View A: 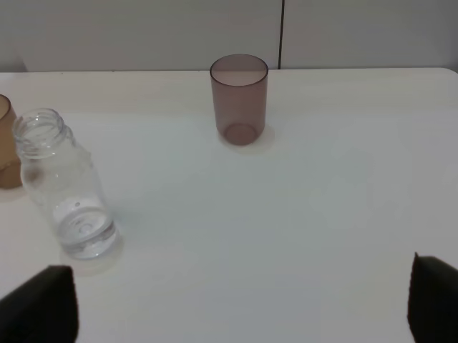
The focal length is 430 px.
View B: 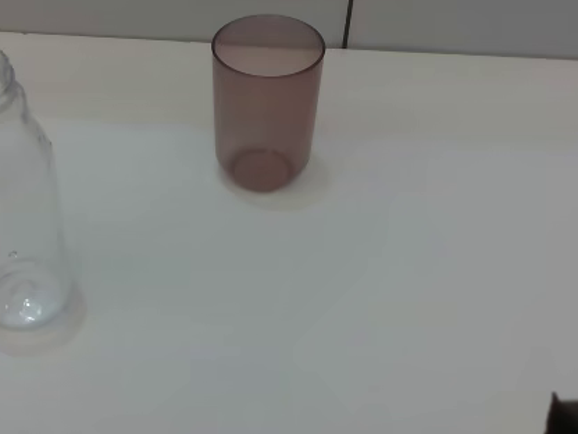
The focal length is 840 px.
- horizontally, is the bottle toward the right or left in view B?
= left
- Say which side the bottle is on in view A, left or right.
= left
